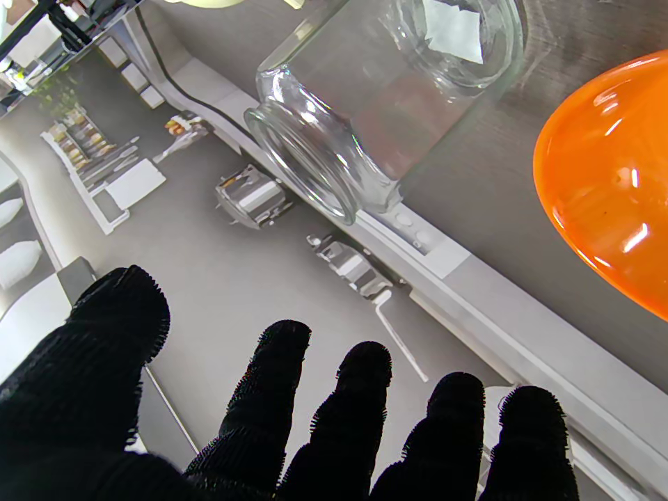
> i need the depth for pixel (243,225)
Somewhere near 61.9 centimeters.
> Find out if pixel (180,289) is farther than 80 centimeters from the camera
No.
> Determine the additional camera distance of pixel (310,281) over pixel (591,473).
I'd say 15.3 centimeters.
> What's the distance from my viewpoint to pixel (327,361)?
About 47.7 centimeters from the camera.
> Check which of pixel (507,297) and pixel (188,23) is farther from the camera.
Pixel (188,23), by depth.
> Measure the straight-line distance from pixel (180,289) to pixel (188,23).
54.3 centimeters or so.
